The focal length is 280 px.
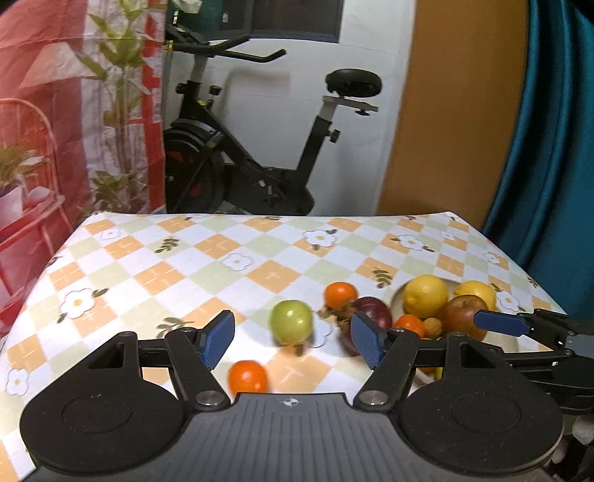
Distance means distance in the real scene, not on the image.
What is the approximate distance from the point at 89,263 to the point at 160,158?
32.65 inches

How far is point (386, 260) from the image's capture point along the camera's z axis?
440mm

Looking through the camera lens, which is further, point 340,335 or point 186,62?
point 186,62

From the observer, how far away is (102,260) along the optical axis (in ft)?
1.178

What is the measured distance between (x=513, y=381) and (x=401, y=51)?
134.2 centimetres

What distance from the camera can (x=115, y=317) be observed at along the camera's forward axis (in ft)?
0.911

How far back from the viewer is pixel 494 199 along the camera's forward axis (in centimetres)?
61.2

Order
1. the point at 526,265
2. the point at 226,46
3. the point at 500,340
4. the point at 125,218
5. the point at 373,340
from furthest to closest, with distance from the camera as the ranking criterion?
the point at 226,46
the point at 526,265
the point at 125,218
the point at 500,340
the point at 373,340

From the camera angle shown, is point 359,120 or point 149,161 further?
point 359,120

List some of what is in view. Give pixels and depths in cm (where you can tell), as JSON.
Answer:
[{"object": "table", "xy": [147, 259], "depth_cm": 37.6}, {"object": "teal curtain", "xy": [549, 129]}, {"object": "tangerine", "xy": [247, 377], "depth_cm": 21.4}, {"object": "green apple", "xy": [291, 320], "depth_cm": 26.8}, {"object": "exercise bike", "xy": [272, 184]}]

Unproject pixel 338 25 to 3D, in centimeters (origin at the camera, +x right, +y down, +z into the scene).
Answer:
(21.1, -102.4, 94.5)

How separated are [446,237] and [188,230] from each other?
0.521m

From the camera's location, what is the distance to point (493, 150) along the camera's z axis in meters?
0.547

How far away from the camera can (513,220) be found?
0.595 m

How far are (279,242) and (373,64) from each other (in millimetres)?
1050

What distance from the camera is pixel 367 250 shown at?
0.464 m

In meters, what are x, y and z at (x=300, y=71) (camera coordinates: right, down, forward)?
(0.036, -0.826, 1.088)

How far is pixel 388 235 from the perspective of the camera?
518 mm
